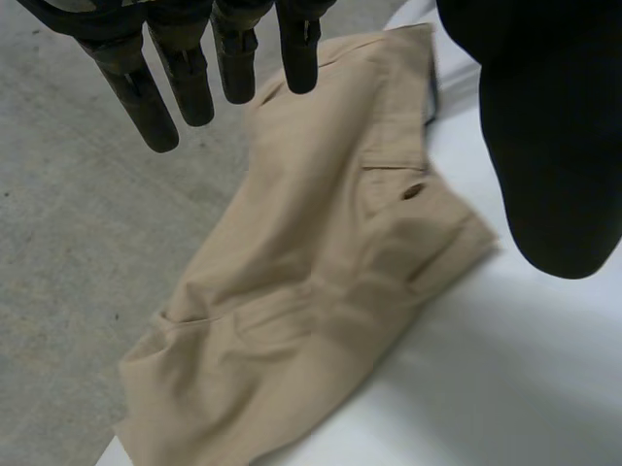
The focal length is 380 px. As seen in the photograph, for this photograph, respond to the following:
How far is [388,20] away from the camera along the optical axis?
2.623ft

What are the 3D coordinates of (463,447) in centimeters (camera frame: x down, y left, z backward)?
(11.0, -7.9, -19.7)

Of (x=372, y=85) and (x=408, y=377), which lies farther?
(x=372, y=85)

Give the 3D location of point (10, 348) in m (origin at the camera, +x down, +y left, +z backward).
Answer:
(0.155, 0.417, -0.522)

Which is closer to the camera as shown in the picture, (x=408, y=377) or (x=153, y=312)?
(x=408, y=377)

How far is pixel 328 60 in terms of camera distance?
0.357 m

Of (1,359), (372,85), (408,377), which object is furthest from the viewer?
(1,359)

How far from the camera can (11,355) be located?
0.523 m

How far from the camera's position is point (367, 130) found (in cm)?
33.6

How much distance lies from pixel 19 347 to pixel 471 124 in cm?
63.8

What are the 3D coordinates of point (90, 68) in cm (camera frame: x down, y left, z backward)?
(-24.5, 32.2, -55.1)

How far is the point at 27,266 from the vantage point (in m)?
0.527

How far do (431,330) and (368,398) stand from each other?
62mm

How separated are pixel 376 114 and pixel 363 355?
0.206 m

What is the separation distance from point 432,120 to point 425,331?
23.7cm

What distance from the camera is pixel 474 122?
0.353 metres

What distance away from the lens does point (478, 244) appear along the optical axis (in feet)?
0.837

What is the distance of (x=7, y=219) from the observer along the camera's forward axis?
512mm

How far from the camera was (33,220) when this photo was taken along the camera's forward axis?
52.7 cm

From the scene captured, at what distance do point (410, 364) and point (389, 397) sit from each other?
0.082ft

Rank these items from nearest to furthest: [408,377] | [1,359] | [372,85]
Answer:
[408,377]
[372,85]
[1,359]

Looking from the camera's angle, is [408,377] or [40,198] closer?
[408,377]

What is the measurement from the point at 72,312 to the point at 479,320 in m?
0.562
